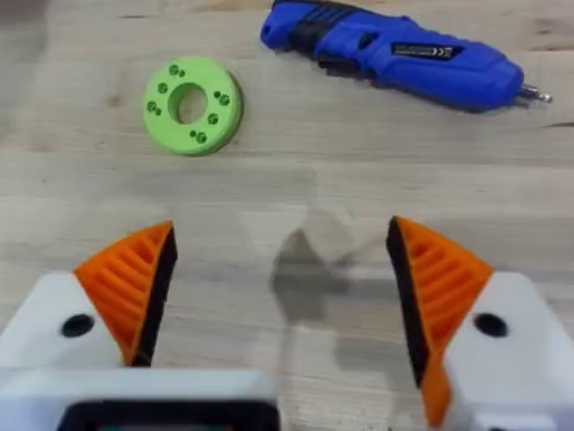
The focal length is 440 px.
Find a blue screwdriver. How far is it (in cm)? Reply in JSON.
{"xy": [397, 60], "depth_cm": 32.5}
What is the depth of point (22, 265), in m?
0.44
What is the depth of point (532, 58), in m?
0.34
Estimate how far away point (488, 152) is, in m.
0.35
